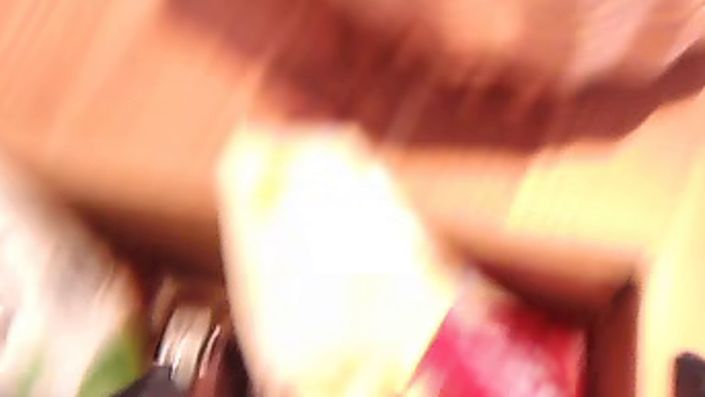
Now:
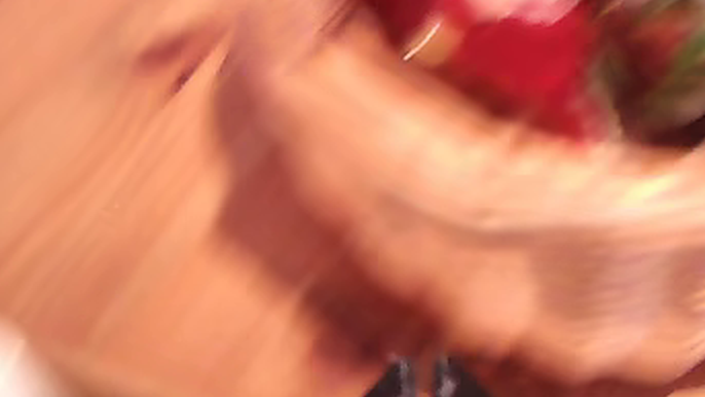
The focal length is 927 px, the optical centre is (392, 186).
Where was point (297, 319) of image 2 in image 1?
[264, 92]
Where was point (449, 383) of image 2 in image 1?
on the gripper
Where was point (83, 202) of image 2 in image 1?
[1, 12]
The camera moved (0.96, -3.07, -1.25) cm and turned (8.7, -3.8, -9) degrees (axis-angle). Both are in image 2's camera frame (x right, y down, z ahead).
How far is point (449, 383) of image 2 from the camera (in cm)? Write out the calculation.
Same point in image 1: it moves with the camera, so can't triangulate
Depth by eye ≈ 12.2 cm
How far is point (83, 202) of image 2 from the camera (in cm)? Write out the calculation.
Same point in image 1: (1, 12)
Lens distortion: small
Corrected for the turn = (1, 12) rotated by (-8.7, 3.8, 9) degrees = (98, 105)
Shift in y = 105 − 202 = -97 px
Pixels from centre = 105 − 186 = -81 px
Depth = (focal length × move down − pixels from centre × move ahead) / shift = (927 × (-3.07) − (-81) × (-1.25)) / (-97) = (-2845.89 − 101.25) / (-97) = -2947.14 / (-97) = 30.4 cm
